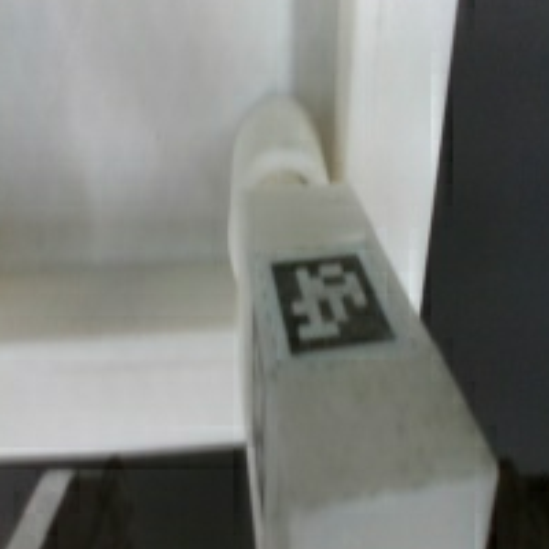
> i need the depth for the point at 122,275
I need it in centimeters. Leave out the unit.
13.0
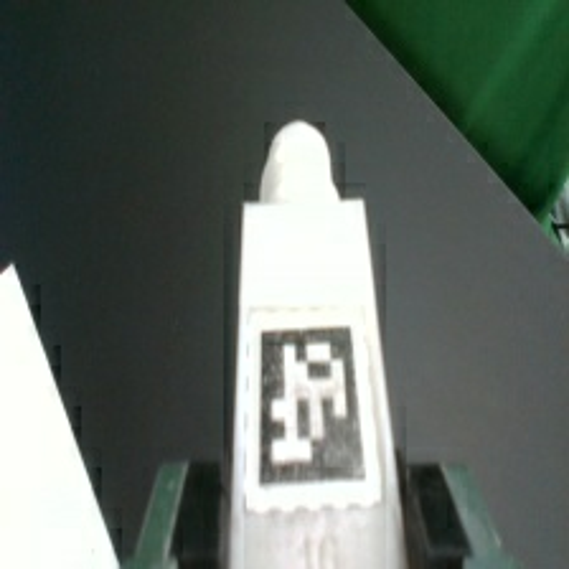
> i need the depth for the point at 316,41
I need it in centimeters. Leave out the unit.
28.6
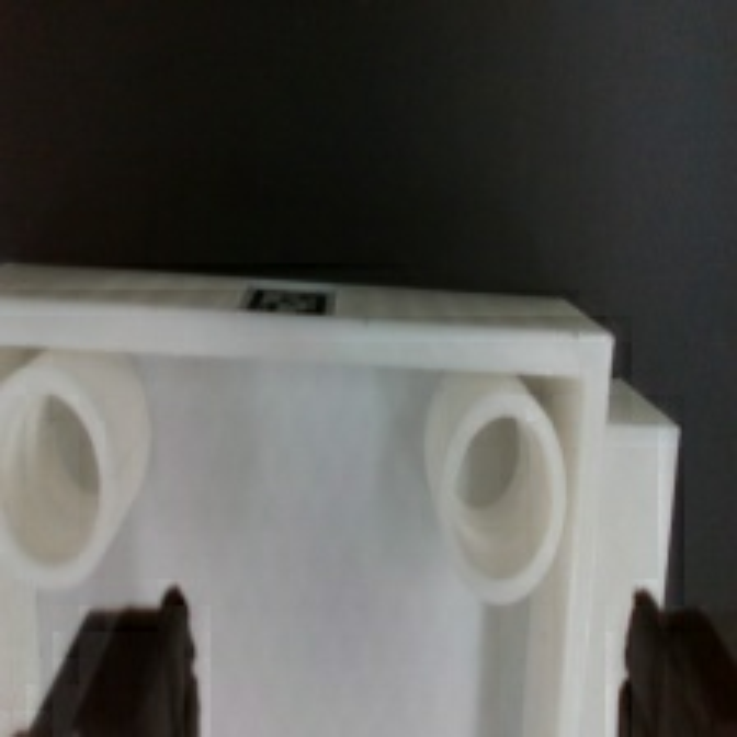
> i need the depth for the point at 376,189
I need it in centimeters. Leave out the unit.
15.2
